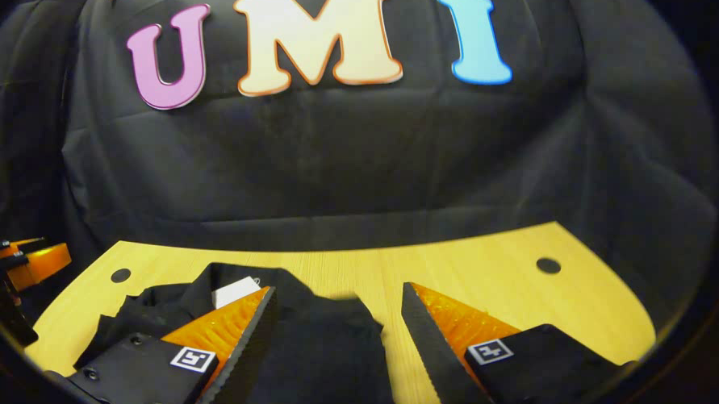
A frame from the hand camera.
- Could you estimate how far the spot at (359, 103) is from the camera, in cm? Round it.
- The spot at (359, 103) appears at a camera distance of 56 centimetres.
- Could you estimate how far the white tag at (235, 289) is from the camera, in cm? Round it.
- The white tag at (235, 289) appears at a camera distance of 38 centimetres.
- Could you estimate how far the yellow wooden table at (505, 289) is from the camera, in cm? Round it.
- The yellow wooden table at (505, 289) appears at a camera distance of 35 centimetres.
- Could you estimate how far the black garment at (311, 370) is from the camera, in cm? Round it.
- The black garment at (311, 370) appears at a camera distance of 23 centimetres.
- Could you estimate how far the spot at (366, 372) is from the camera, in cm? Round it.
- The spot at (366, 372) appears at a camera distance of 24 centimetres.
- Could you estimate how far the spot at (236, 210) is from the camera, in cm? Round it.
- The spot at (236, 210) appears at a camera distance of 66 centimetres.
